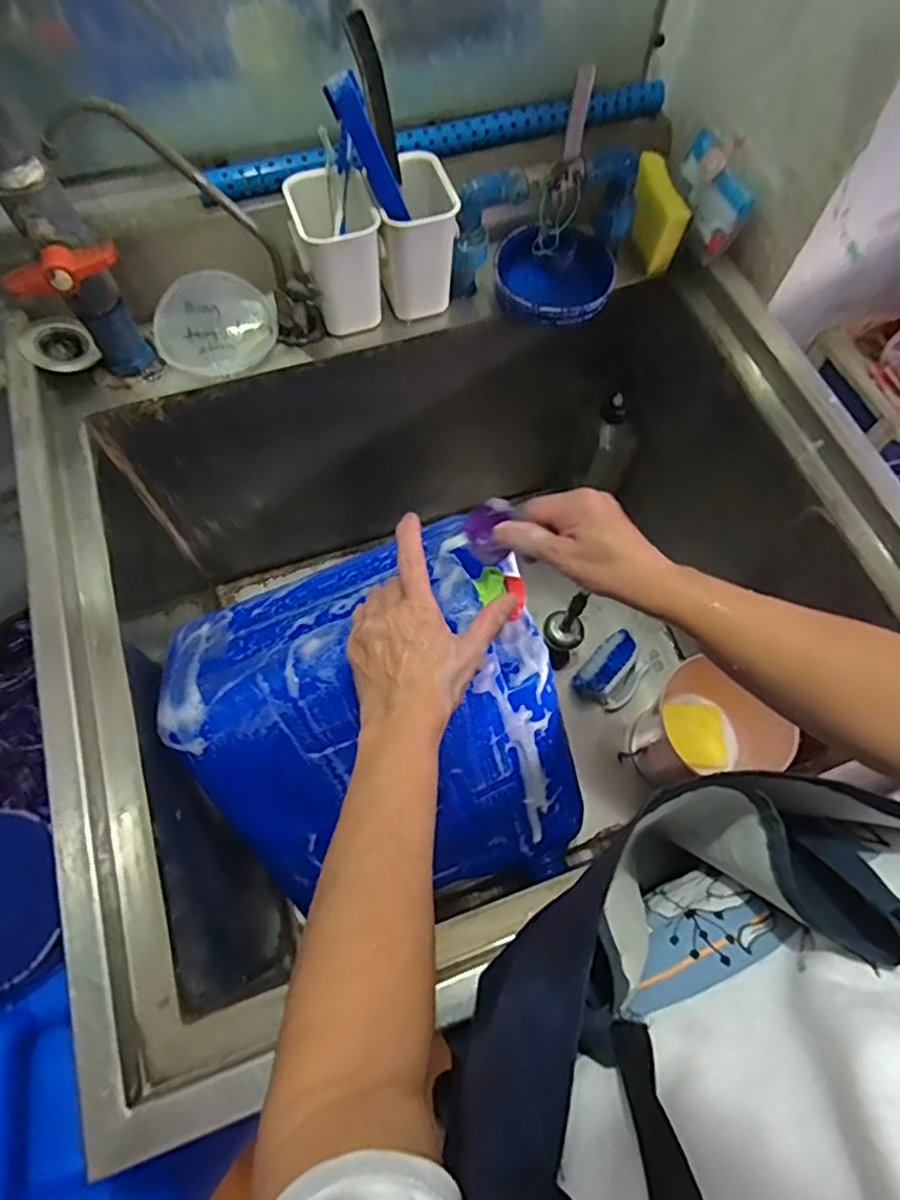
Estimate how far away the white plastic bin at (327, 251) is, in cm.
59.6
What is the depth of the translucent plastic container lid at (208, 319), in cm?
62.3
